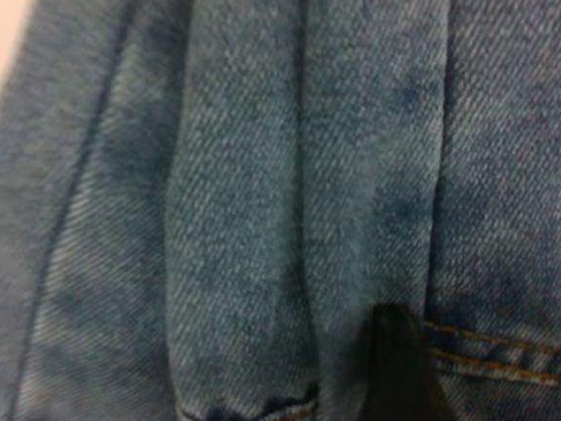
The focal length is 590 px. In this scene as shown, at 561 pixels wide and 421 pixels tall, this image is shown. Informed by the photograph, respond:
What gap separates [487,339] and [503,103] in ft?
0.144

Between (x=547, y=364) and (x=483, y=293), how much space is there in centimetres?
1.9

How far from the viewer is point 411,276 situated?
10.9cm

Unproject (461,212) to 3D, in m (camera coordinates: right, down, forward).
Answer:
(0.033, 0.000, 0.108)

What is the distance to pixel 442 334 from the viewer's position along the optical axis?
4.37 inches

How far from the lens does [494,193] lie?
107mm

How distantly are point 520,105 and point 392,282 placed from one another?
0.128 ft

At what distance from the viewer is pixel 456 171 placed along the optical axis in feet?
0.352

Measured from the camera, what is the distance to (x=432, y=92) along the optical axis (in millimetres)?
105

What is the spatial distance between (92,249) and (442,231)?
2.71 inches

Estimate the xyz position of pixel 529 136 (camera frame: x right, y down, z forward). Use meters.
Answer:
(0.045, -0.013, 0.107)

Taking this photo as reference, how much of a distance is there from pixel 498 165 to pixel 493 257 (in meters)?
0.017

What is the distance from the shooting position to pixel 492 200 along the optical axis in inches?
4.22

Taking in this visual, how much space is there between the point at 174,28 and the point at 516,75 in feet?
0.212

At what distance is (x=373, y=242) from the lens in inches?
4.26

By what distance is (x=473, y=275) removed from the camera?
0.109 meters

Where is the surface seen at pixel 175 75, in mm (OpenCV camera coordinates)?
(-21, -26, 117)

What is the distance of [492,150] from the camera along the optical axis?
4.19 inches
